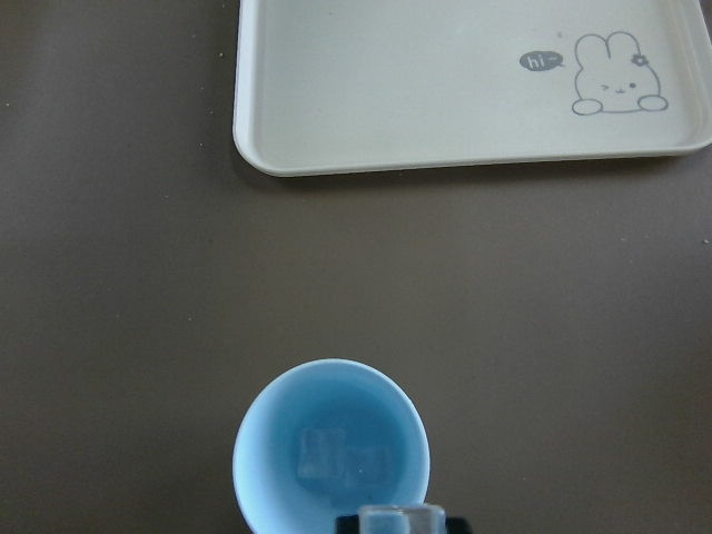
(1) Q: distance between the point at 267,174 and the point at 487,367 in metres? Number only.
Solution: 0.178
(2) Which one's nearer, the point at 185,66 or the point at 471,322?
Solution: point at 471,322
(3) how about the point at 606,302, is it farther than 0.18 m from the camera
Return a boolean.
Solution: True
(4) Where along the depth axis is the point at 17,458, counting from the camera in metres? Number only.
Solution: 0.287
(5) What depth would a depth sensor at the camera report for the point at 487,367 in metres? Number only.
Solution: 0.286
